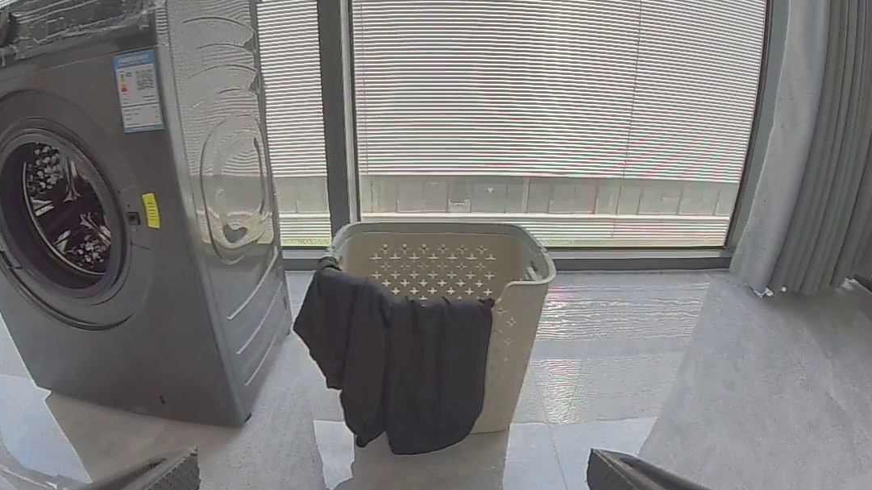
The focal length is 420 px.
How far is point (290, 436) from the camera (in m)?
0.774
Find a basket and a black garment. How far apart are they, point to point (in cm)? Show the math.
Basket: pixel (416, 259), depth ≈ 86.9 cm
Black garment: pixel (405, 362), depth ≈ 63.1 cm
Difference across the image ≈ 15.5 cm
Depth difference = 86.9 - 63.1 = 23.8 cm
Distance = √(difference across the image² + depth difference²) = √(15.5² + 23.8²) = 28.4 cm
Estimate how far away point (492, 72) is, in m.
1.206
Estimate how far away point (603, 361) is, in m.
0.929
